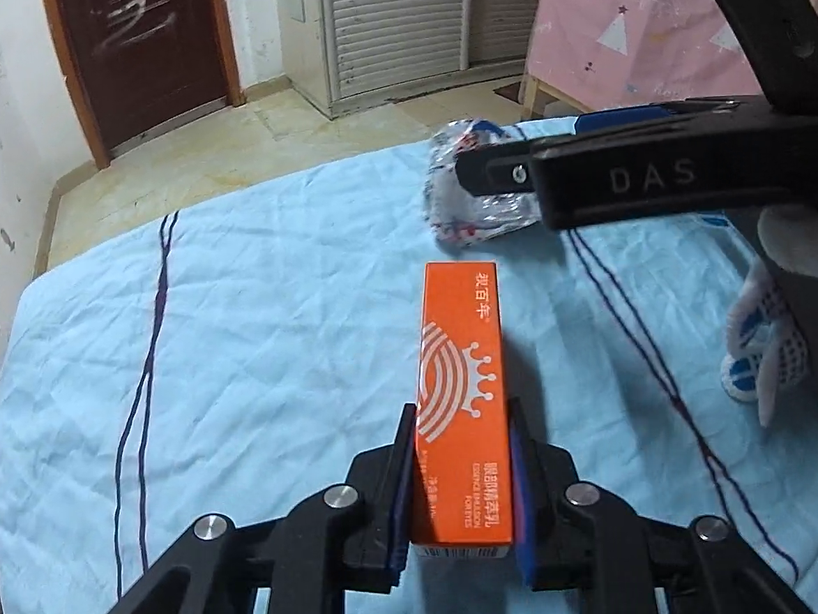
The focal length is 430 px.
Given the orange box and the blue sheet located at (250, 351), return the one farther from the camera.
The blue sheet
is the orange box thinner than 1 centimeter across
No
